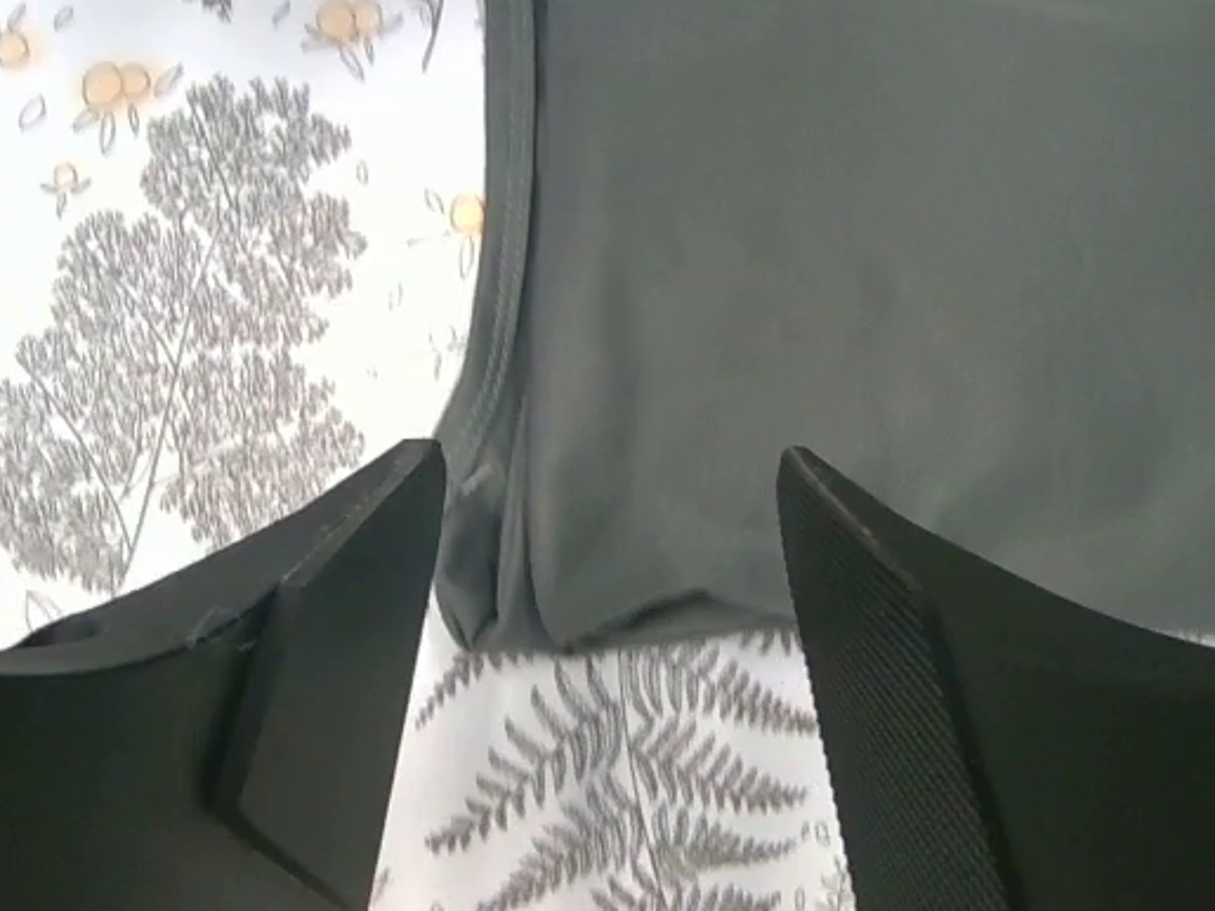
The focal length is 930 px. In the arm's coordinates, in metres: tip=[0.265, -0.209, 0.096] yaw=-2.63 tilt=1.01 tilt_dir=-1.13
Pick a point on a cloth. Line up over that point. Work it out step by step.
Cloth: pixel (621, 775)
Spot straight below the gripper: (570, 467)
Offset right in the picture ~ 0.014 m
Offset up in the picture ~ -0.075 m
Picture right, in the arm's axes = (cos(yaw), sin(yaw)) = (cos(-2.63), sin(-2.63)) = (-0.872, -0.490)
Picture up, in the arm's axes = (-sin(yaw), cos(yaw)) = (0.490, -0.872)
Move = offset right * picture right + offset up * picture up = 0.014 * (-0.872, -0.490) + (-0.075) * (0.490, -0.872) = (-0.049, 0.059) m
Goal = tip + move = (0.265, -0.209) + (-0.049, 0.059) = (0.216, -0.150) m
Distance to move = sqrt((-0.049)**2 + 0.059**2) = 0.077 m
Lined up before moving (within 0.02 m)? 0.077 >= 0.02, so no
